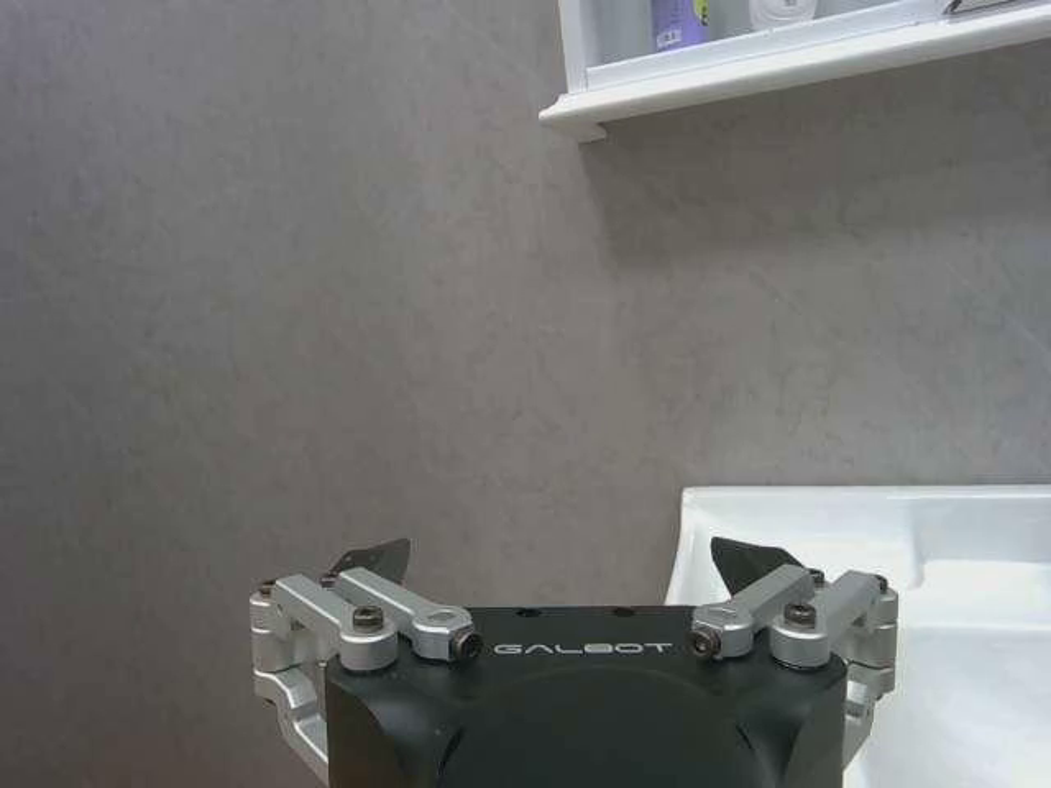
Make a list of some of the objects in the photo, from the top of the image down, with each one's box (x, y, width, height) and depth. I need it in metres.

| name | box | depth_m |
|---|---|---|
| white wall shelf | [540, 0, 511, 141] | 0.520 |
| white sink | [667, 486, 384, 302] | 0.508 |

